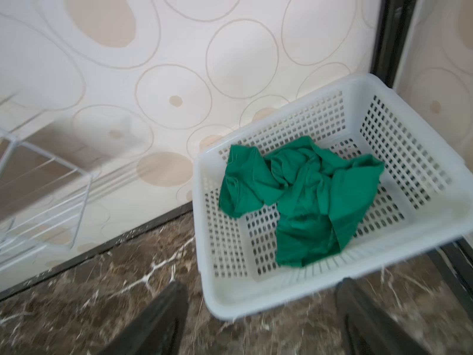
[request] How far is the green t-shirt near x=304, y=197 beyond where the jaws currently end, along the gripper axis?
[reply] 22.4 cm in the pointing direction.
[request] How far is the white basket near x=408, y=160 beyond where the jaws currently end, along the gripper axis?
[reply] 21.3 cm in the pointing direction.
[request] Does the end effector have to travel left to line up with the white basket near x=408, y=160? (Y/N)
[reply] N
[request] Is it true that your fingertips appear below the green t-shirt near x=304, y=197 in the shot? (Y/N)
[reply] Y.
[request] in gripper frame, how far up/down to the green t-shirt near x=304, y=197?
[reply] Move 9.2 cm down.
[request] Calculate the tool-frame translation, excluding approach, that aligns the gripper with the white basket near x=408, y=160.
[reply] You'd move 21.7 cm right and 2.4 cm down.
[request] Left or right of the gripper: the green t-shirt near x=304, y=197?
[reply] It's right for the green t-shirt near x=304, y=197.
